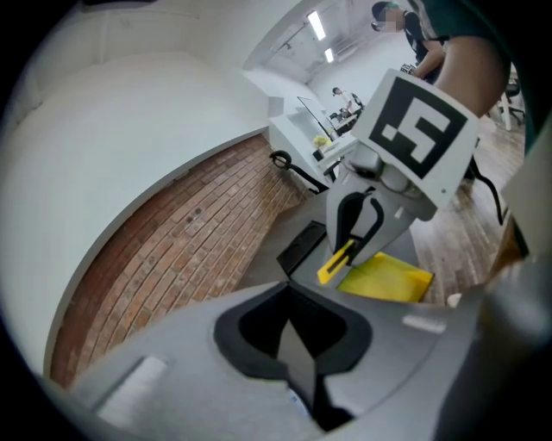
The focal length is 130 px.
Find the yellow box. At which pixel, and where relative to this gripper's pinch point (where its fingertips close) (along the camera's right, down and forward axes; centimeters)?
[385, 280], offset (23.4, 9.1, 12.6)

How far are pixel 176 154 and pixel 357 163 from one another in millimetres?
869

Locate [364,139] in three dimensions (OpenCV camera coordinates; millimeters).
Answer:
(69, -65, 87)

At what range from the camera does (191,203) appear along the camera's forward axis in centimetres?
69.8

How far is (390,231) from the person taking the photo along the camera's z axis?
112mm

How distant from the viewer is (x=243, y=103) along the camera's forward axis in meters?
1.07

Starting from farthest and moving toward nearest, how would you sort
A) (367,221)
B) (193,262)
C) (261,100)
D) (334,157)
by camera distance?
(334,157) > (261,100) > (193,262) > (367,221)

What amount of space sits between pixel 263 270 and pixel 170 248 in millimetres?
515

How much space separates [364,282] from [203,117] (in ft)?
4.22

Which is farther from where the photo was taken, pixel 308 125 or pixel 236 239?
pixel 308 125

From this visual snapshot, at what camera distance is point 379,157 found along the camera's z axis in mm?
83

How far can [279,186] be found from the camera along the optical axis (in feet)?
4.16

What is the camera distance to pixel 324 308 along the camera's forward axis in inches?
2.66

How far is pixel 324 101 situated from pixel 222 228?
5688mm

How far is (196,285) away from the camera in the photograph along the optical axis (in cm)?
59.3

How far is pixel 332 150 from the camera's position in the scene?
58.00 inches

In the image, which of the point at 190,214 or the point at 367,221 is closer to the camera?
the point at 367,221

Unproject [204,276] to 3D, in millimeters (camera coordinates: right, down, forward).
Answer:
(-424, 331, 637)
